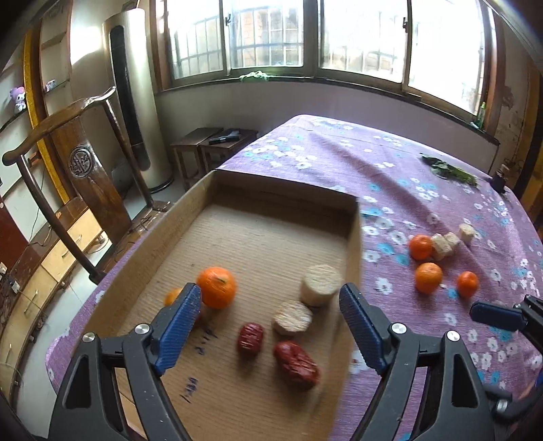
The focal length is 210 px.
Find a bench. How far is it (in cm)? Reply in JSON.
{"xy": [339, 163], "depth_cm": 39.4}
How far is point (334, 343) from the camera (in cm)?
15.5
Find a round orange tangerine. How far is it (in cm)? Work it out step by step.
Location: (216, 287)
Endpoints: (210, 266), (225, 308)
Size in the image = √((225 - 210)² + (308 - 266)²) = 45 px
Physical size ≈ 3.8 cm
Depth = focal length × physical size / size in the image = 210 × 3.8 / 45 = 17.7 cm
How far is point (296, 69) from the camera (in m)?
1.12
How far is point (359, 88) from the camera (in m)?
0.94
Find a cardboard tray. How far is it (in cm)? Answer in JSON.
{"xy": [353, 251], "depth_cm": 20.9}
